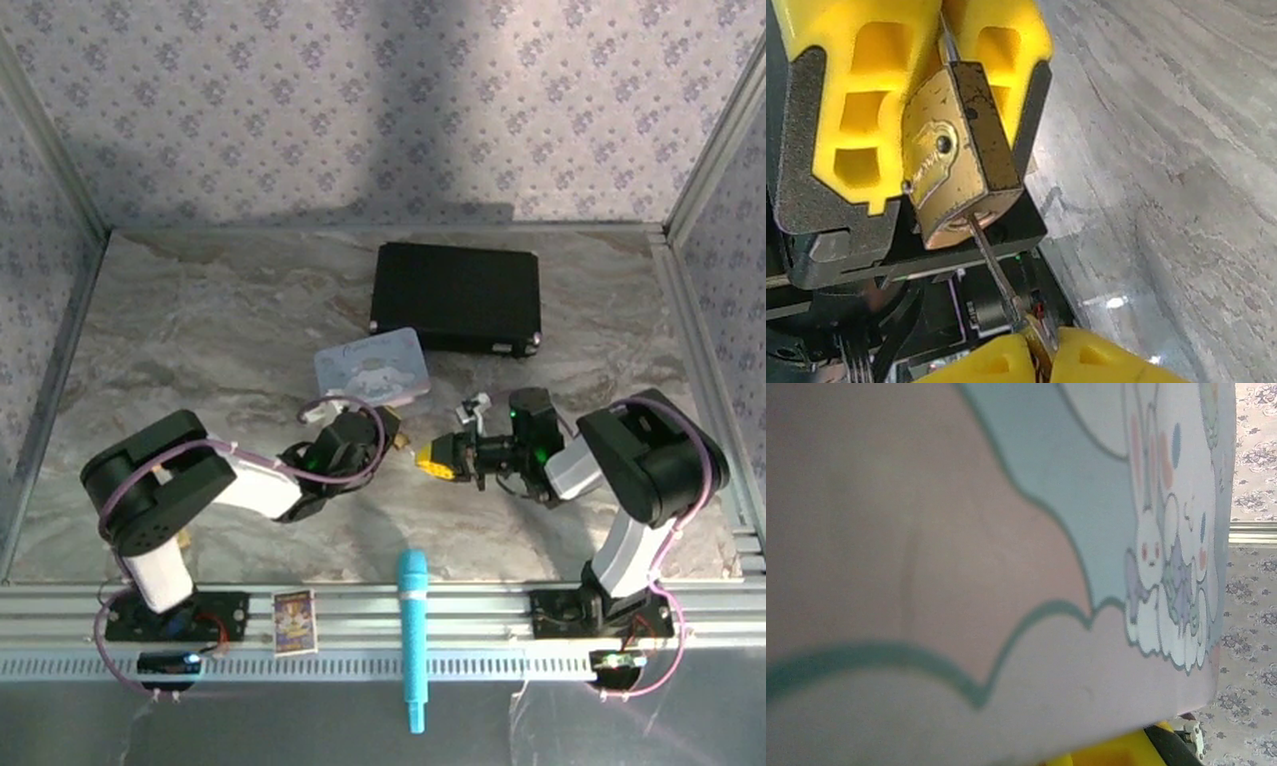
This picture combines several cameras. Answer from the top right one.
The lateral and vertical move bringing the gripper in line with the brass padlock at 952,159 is 2 cm left and 3 cm up.
